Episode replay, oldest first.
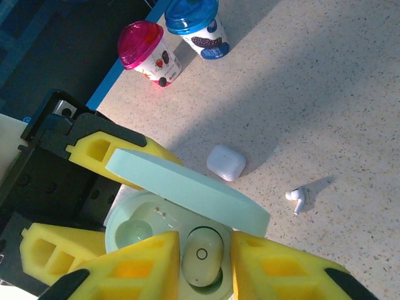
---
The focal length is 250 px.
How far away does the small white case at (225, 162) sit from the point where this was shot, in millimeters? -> 362
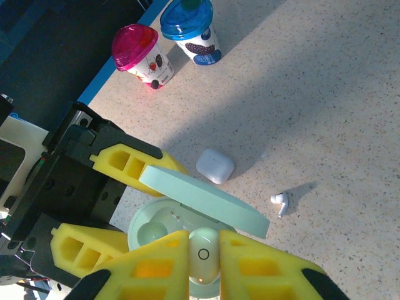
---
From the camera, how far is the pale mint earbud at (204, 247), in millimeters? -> 91
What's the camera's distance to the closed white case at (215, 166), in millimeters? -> 376
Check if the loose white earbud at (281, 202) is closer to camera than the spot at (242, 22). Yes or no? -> yes
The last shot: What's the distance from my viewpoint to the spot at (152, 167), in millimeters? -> 99
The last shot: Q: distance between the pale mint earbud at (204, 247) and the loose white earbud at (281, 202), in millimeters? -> 260
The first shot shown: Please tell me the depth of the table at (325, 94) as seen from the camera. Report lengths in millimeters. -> 348
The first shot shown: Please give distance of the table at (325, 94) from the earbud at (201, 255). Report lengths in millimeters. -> 336
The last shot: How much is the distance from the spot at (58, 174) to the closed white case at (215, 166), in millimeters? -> 260
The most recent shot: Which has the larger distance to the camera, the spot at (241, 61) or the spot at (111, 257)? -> spot at (241, 61)
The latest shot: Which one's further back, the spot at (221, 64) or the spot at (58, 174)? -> spot at (221, 64)
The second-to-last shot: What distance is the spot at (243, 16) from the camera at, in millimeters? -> 481
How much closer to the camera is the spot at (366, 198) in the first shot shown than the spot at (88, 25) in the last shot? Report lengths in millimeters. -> 323
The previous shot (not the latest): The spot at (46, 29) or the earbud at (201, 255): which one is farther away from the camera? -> spot at (46, 29)
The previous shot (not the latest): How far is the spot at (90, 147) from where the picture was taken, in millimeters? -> 120
